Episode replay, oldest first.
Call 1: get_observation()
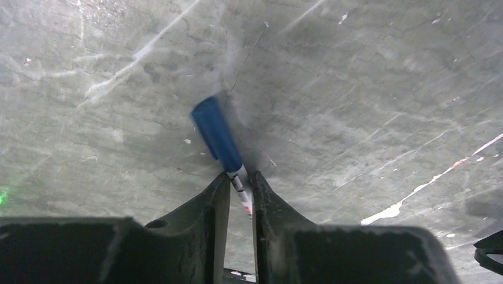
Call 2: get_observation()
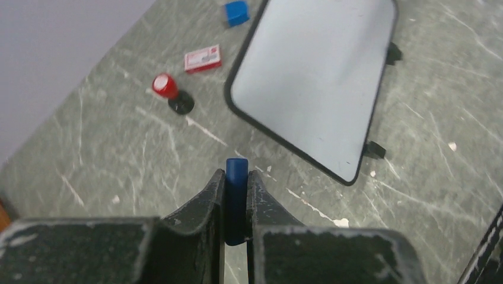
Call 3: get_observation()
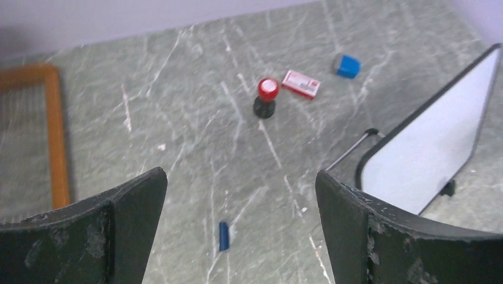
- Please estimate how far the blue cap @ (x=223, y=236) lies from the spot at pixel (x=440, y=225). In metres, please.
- 0.341 m
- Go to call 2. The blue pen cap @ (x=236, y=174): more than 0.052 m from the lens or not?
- yes
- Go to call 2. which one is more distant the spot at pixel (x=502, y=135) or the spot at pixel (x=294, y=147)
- the spot at pixel (x=502, y=135)
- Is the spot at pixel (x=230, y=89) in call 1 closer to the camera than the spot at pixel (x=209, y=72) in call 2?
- yes
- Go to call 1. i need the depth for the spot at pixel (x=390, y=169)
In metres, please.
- 0.156 m
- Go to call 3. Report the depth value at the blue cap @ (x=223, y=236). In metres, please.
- 0.379 m
